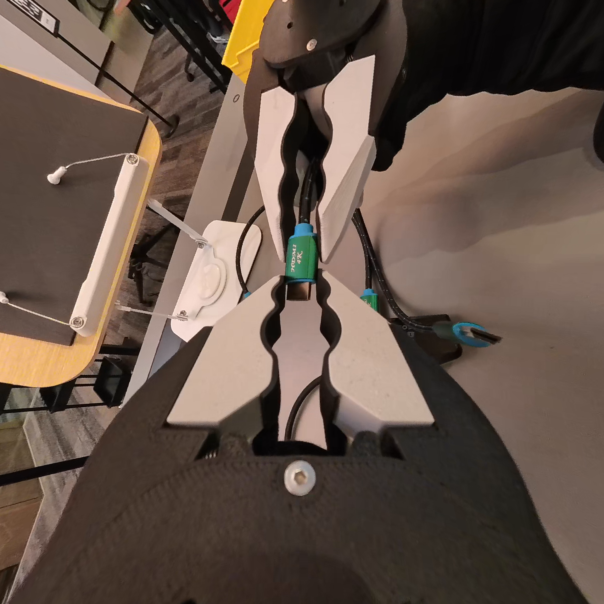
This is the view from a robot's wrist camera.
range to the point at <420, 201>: 27.4cm
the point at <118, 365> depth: 185.8cm
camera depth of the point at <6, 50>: 276.9cm
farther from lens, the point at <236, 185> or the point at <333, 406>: the point at <236, 185>
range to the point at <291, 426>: 28.8cm
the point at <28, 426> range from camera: 293.5cm
